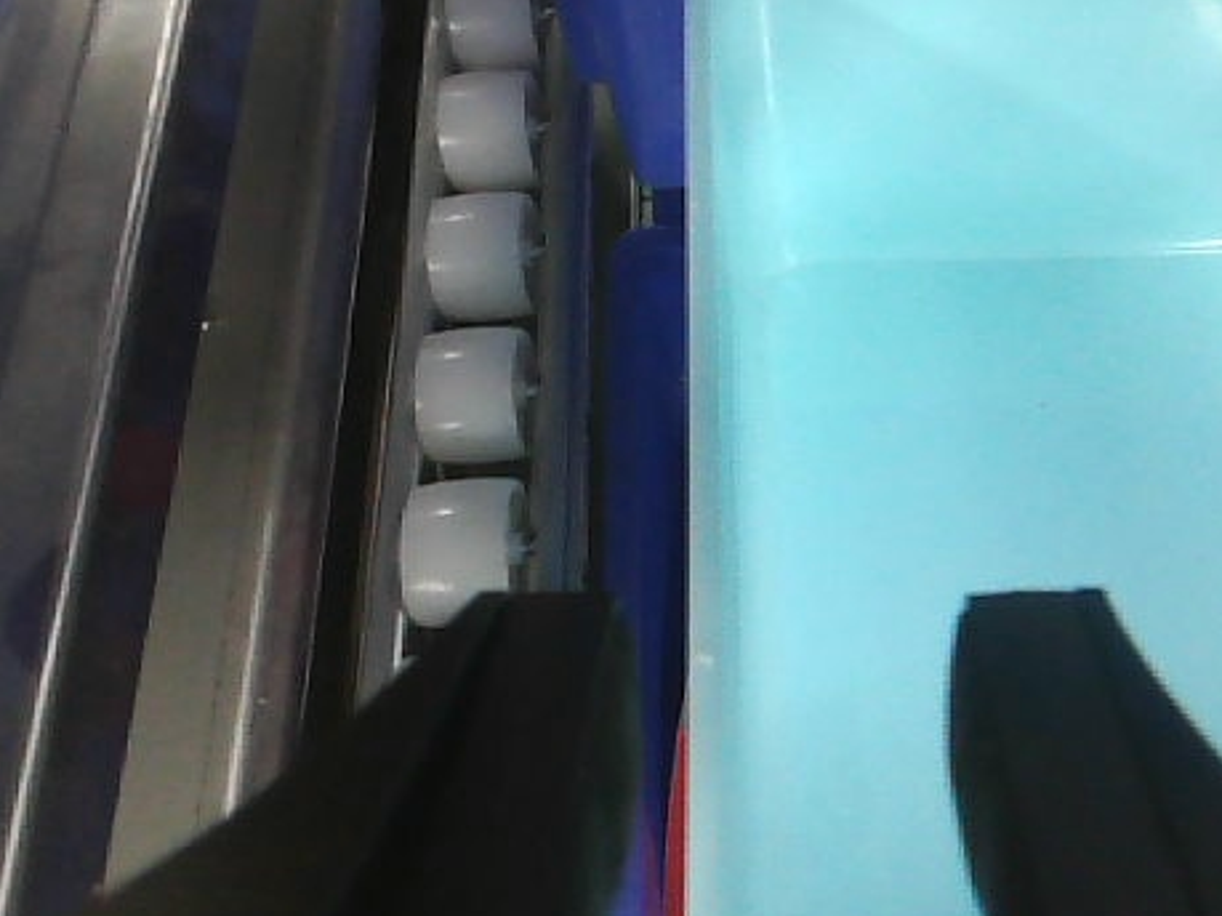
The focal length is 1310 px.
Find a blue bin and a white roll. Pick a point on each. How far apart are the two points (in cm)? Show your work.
Blue bin: pixel (1183, 256), depth ≈ 31.4 cm
White roll: pixel (461, 536), depth ≈ 29.2 cm
Gap in the image plane ≈ 17.9 cm
Depth gap = 31.4 - 29.2 = 2.2 cm
Distance = √(gap in the image plane² + depth gap²) = √(17.9² + 2.2²) = 18.0 cm
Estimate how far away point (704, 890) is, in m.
0.165
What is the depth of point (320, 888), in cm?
6.9
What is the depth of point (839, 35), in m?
0.256
